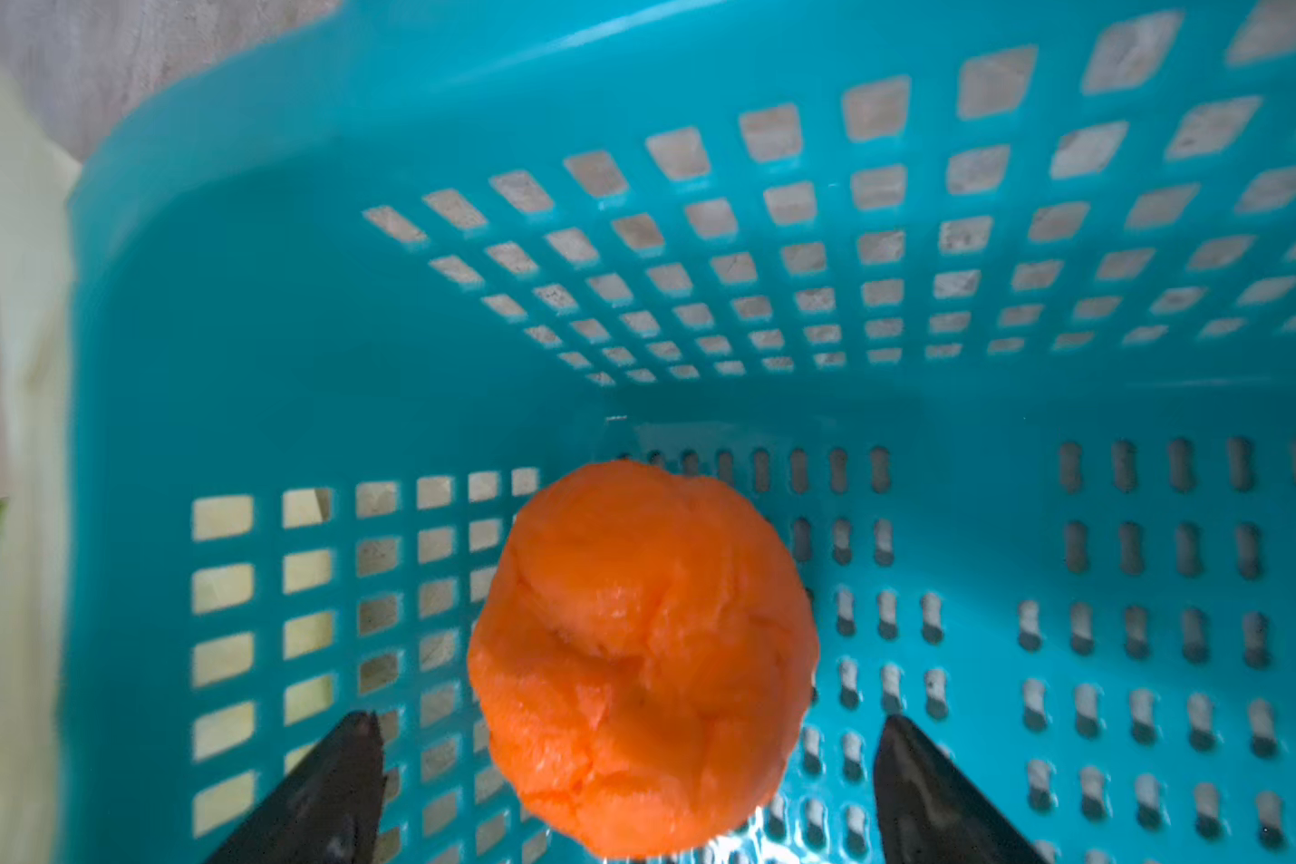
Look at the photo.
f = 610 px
1. Would a 9 centimetres slot accommodate the orange fruit widthwise?
Yes.
2. What distance separates the teal basket seen at (546, 100) from the orange fruit seen at (641, 657)?
8.4 centimetres.
